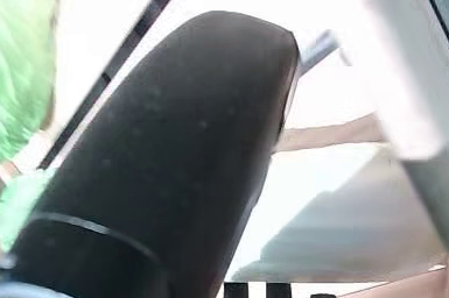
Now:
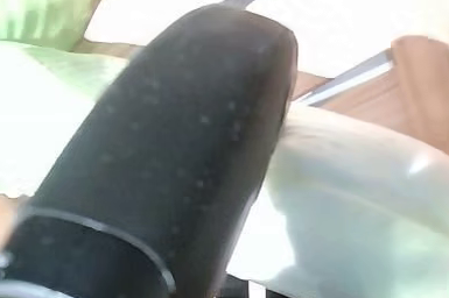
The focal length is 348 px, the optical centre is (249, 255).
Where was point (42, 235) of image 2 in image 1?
on the gripper
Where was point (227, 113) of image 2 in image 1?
on the gripper
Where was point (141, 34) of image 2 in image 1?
[94, 61]
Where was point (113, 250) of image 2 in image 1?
on the gripper
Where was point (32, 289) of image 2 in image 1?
on the gripper
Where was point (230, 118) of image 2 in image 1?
on the gripper
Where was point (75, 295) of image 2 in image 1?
on the gripper
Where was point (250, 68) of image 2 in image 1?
on the gripper
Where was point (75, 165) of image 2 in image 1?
on the gripper
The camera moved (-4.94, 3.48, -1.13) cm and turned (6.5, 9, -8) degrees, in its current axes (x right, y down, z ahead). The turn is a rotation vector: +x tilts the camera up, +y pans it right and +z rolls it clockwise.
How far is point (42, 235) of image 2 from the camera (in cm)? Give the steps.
In image 1: it moves with the camera, so can't triangulate
Depth ≈ 5.2 cm
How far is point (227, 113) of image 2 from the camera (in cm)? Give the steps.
In image 1: it moves with the camera, so can't triangulate
Depth ≈ 6.7 cm
